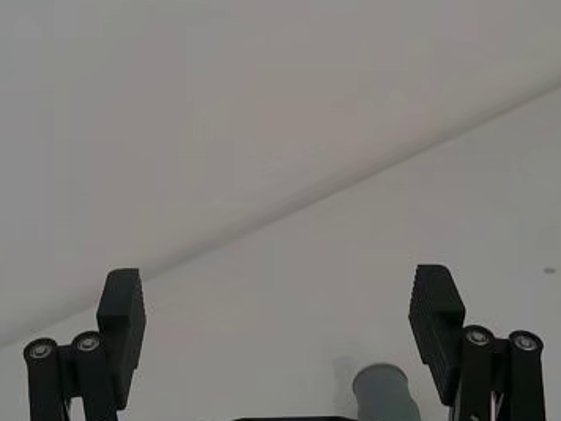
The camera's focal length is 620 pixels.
1. I'd like the distance from the camera to point (498, 297).
(1) 0.34 metres
(2) 0.16 metres
(3) 0.70 metres
(4) 1.46 metres
1
2. Which is farther away in this picture, point (475, 169) or point (237, 349)?
(1) point (237, 349)
(2) point (475, 169)
2
3. Point (281, 175) vs point (478, 393), which is nearer the lens?
(1) point (281, 175)
(2) point (478, 393)
2
4. Determine whether point (440, 122) is located at a distance greater than 0.7 metres from the camera.
(1) Yes
(2) No
2
5. Would you say point (222, 37) sits under 0.21 metres away from the camera?
(1) Yes
(2) No
2
6. Please compute the straight-line distance between point (478, 393) and point (237, 349).
(1) 0.33 metres
(2) 0.13 metres
(3) 0.53 metres
(4) 0.20 metres
4
